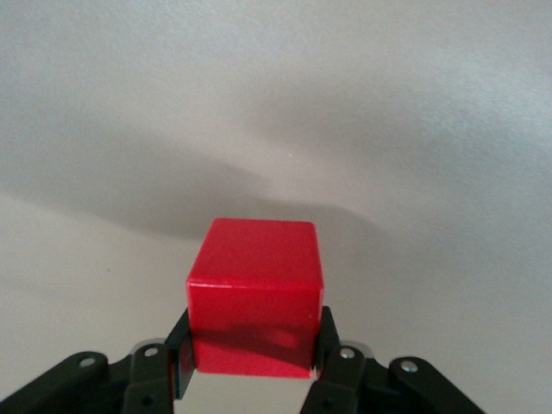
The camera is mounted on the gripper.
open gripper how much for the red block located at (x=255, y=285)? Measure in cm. 5
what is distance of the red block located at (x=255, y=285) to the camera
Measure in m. 0.12
